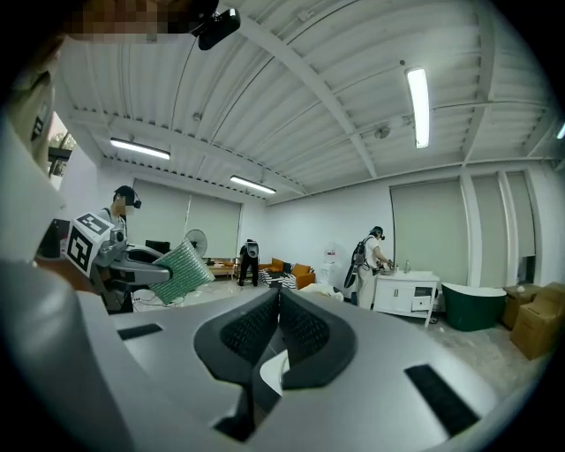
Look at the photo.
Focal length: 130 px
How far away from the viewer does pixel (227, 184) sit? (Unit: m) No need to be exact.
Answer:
Estimated at 3.9 m.
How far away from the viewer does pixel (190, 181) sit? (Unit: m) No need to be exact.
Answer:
Estimated at 3.5 m.
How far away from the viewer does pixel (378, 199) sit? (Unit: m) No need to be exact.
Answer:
Estimated at 2.5 m.
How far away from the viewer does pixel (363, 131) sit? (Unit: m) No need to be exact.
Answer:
Estimated at 1.4 m.
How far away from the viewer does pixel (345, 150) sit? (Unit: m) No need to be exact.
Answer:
Estimated at 2.0 m.
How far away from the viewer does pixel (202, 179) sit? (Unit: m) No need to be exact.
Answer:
Estimated at 3.6 m.
